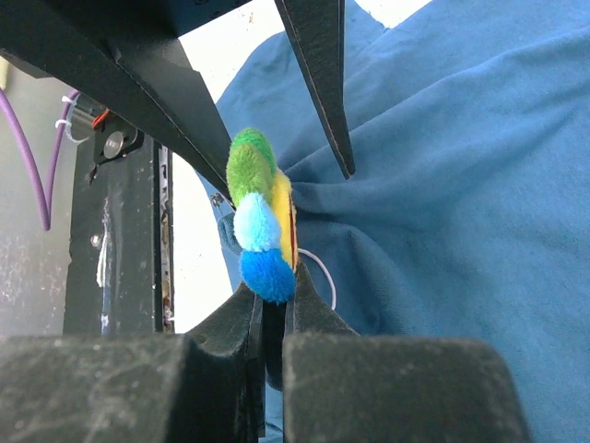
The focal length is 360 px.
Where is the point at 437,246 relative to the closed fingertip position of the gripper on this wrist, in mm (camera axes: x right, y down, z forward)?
(81, -7, 44)

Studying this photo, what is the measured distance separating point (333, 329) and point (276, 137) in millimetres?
201

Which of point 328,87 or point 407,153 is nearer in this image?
point 328,87

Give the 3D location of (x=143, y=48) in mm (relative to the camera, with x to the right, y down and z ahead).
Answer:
(-47, -54, 110)

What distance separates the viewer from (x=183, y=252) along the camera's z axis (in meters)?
0.297

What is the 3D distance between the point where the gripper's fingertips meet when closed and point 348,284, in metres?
0.061

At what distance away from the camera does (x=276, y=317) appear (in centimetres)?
10.8

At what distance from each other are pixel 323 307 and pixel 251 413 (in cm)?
3.1

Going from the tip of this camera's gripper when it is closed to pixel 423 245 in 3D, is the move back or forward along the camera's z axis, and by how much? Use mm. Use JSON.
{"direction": "forward", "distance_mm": 47}

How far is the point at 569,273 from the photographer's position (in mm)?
166

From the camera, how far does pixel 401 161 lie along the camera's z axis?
198mm

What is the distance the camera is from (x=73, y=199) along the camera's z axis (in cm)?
39.9

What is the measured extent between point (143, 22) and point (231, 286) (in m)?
0.180

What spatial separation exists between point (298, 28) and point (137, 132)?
0.308m

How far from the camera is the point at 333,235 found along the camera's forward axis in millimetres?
199

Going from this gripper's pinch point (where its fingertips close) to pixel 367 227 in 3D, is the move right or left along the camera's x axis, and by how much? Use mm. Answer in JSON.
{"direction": "right", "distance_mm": 45}

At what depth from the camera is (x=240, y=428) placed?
7.0 centimetres

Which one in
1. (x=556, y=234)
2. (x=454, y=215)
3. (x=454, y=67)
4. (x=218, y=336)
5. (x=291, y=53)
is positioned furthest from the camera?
(x=291, y=53)

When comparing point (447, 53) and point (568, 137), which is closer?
point (568, 137)

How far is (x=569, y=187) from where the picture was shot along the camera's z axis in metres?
0.169

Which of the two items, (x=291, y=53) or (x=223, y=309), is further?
(x=291, y=53)

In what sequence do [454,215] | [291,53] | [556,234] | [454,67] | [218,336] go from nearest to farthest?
[218,336]
[556,234]
[454,215]
[454,67]
[291,53]

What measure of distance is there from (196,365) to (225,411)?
0.021 m

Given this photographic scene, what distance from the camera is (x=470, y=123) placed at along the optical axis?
0.639 feet

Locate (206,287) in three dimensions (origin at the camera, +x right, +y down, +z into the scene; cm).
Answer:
(-7.0, 4.8, 27.7)

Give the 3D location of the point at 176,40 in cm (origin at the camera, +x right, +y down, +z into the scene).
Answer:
(-4.9, -7.4, 14.4)

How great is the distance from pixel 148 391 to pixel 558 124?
8.56 inches
